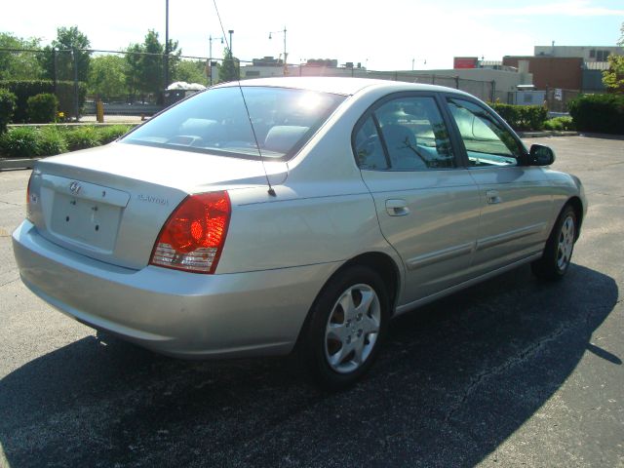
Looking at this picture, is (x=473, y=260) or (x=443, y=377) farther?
(x=473, y=260)

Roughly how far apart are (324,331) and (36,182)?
5.86 feet

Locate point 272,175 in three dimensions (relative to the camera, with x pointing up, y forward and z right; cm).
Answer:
(28, 305, -19)

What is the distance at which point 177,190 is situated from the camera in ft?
9.22

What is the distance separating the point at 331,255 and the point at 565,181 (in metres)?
3.17

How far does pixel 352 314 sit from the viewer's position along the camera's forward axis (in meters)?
3.43

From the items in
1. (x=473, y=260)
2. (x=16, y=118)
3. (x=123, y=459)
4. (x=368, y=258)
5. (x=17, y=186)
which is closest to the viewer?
(x=123, y=459)

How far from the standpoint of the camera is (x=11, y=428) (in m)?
2.96

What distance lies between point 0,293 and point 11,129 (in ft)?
33.7

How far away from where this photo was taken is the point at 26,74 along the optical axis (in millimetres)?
55094

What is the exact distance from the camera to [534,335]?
4359mm

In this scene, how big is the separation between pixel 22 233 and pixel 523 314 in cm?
352

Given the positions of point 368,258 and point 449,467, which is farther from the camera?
point 368,258

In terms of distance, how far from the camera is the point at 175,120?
3.99m

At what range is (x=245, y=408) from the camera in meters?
3.23

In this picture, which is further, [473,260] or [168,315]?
[473,260]

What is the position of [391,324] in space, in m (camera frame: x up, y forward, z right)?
(-0.65, 4.55, 0.57)

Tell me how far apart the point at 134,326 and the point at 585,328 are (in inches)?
129

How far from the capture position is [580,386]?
362 cm

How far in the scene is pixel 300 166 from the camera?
3.17 meters

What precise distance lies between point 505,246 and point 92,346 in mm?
2964

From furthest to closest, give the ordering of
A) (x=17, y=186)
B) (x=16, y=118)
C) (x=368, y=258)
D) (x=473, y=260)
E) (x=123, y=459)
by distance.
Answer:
(x=16, y=118), (x=17, y=186), (x=473, y=260), (x=368, y=258), (x=123, y=459)

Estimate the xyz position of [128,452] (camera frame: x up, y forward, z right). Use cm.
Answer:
(-97, 279, -81)
